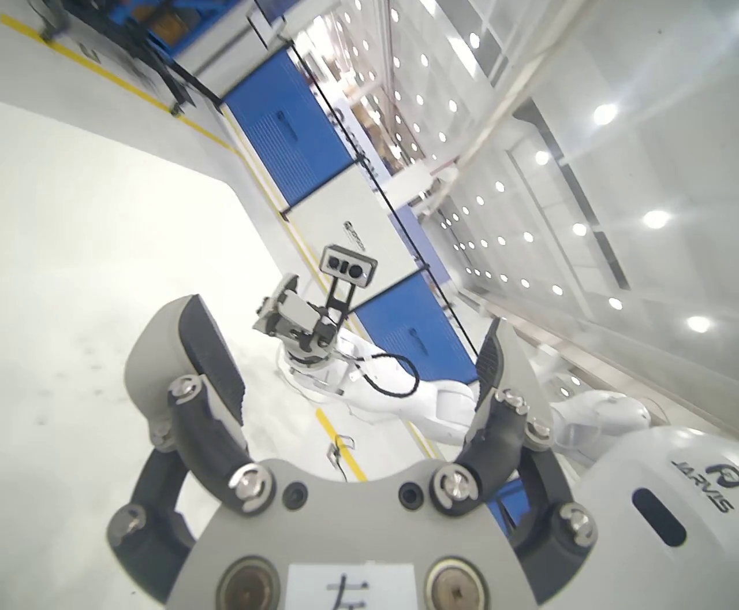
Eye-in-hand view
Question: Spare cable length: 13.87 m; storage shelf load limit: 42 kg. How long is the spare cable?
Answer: The spare cable is 13.87 m long.

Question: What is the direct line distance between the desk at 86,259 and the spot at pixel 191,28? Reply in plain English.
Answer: Straight-line distance, the desk at 86,259 to the spot at pixel 191,28: 319cm.

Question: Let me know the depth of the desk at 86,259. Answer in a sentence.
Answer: The desk at 86,259 lies at roughly 29cm from the camera.

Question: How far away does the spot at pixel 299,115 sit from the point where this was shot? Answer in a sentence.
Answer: From the lens, the spot at pixel 299,115 is about 295cm away.

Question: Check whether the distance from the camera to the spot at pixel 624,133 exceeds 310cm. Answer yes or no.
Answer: yes

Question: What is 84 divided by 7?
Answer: 84 divided by 7 is 12.

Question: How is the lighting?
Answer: The scene is brightly lit by many ceiling lights, and the white surface on the left looks washed out.

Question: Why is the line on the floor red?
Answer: The line on the floor is actually yellow, not red.

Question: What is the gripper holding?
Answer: The gripper is empty, with its fingers open and nothing between them.

